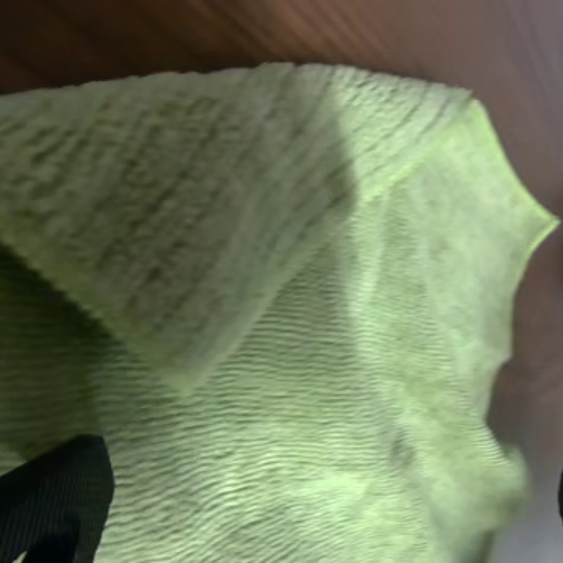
- remaining gripper advance to the cloth at (186, 265): 0.018 meters.
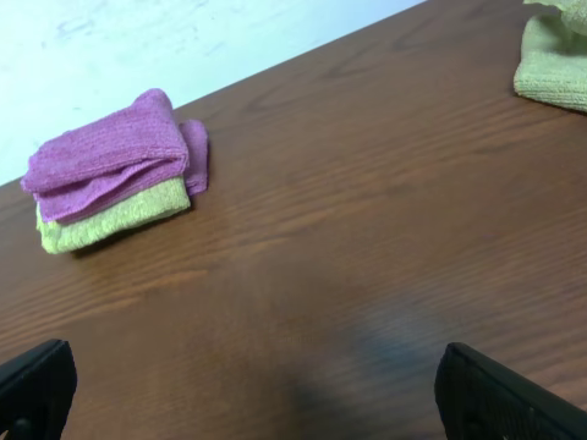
- remaining gripper advance to the lime-green microfiber cloth at (157, 202): 0.275 meters.
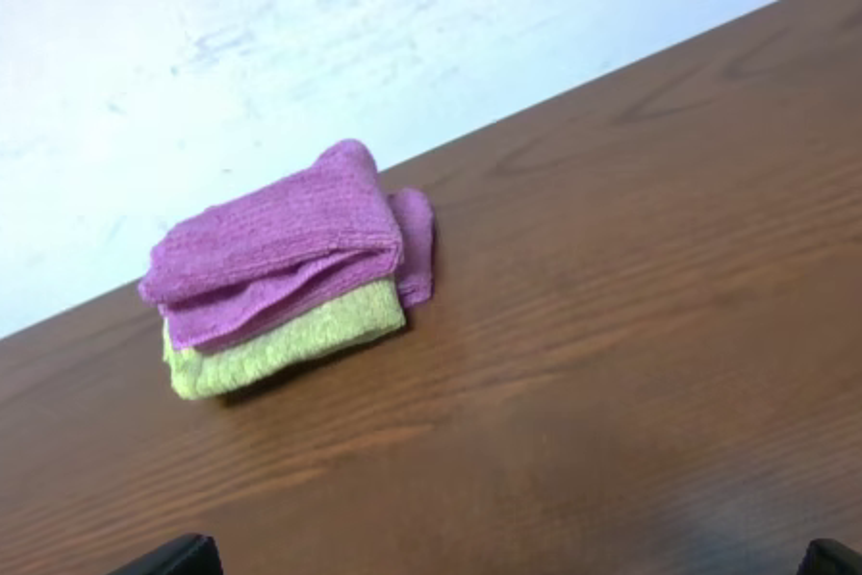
- remaining gripper advance to the purple cloth at (289, 247): 0.273 meters.
